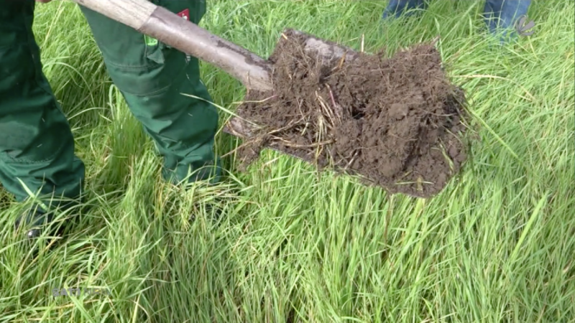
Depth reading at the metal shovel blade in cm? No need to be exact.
The depth is 107cm.
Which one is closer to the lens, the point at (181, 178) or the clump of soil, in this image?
The clump of soil, it seems.
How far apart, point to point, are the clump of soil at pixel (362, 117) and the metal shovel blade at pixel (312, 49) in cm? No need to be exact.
approx 14cm
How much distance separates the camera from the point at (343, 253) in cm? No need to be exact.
121cm, roughly.
